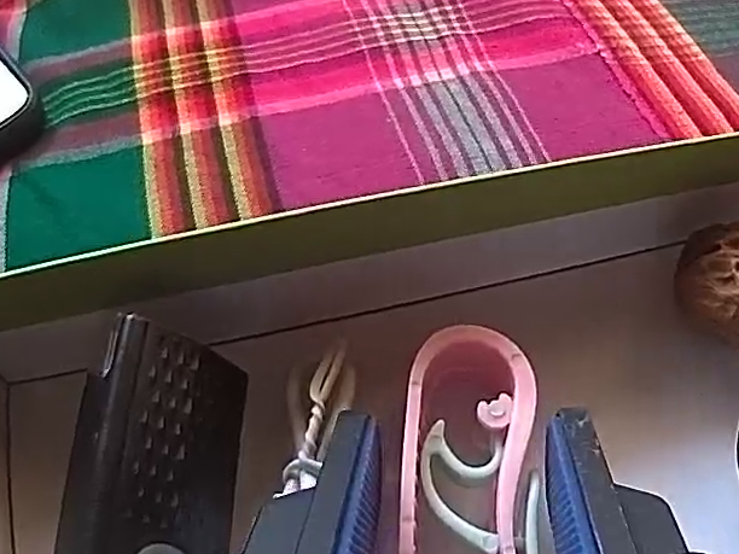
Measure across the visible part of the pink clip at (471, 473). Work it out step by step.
Physical span ≈ 2.0 cm
Endpoints: (401, 471), (523, 475)
Span in the image = √((523 - 401)² + (475 - 471)²) = 122 px
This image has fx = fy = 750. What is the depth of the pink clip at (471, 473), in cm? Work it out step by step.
Distance = focal length · physical span / span in the image = 750 · 2.0 / 122 = 12.3 cm
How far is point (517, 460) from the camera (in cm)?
11.6
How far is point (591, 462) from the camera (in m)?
0.103
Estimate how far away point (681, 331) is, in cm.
15.1
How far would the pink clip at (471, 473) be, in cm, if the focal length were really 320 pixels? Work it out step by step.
Distance = focal length · physical span / span in the image = 320 · 2.0 / 122 = 5.2 cm
